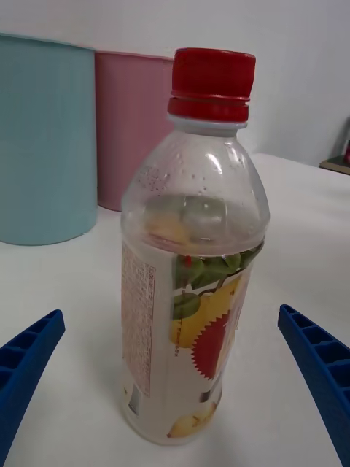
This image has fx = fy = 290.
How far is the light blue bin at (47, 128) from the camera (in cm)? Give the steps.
Actual size ≈ 21.9 cm
Edge pixels: (48, 41), (48, 243)
Apparent size = 243 − 41 = 202 px
Distance from the camera = focal length × actual size / apparent size = 290 × 21.9 / 202 = 31.4 cm
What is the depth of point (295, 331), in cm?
12.5
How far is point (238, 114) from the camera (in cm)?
10.3
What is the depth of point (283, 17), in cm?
76.2
